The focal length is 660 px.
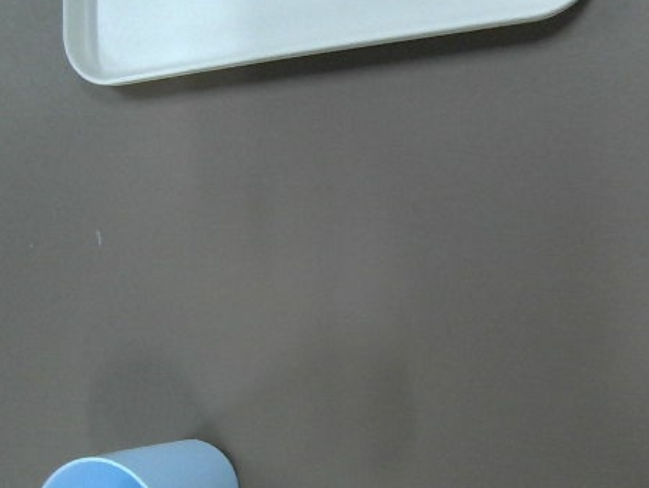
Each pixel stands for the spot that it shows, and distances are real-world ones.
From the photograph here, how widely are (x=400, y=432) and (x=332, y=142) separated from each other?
0.512ft

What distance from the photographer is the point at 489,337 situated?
0.319m

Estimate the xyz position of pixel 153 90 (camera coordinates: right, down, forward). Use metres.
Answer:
(-0.101, -0.090, 0.400)

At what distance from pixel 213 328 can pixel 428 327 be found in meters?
0.124

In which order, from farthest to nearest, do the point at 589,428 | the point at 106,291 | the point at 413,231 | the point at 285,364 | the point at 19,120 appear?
the point at 19,120 > the point at 106,291 > the point at 285,364 > the point at 413,231 > the point at 589,428

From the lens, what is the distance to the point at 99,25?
0.415m

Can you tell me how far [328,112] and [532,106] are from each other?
0.349 ft

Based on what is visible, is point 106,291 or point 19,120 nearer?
point 106,291

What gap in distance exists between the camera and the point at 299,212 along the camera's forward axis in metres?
0.360

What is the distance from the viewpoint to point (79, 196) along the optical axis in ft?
1.363

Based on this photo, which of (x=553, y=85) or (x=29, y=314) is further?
(x=29, y=314)

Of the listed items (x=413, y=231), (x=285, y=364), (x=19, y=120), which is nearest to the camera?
(x=413, y=231)

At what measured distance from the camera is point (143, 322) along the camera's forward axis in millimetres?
394

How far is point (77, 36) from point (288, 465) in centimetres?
28.3

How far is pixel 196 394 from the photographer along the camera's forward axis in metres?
0.377

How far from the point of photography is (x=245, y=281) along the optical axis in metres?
0.370

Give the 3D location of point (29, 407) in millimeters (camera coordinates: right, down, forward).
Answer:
(-185, 102, 421)

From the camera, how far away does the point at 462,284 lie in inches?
12.82

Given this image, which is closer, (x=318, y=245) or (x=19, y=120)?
(x=318, y=245)

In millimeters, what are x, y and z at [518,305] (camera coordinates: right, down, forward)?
(94, 30, 315)

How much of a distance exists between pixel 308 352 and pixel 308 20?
7.06 inches

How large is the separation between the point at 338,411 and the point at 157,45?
0.773 feet

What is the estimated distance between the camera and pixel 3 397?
42.9 cm
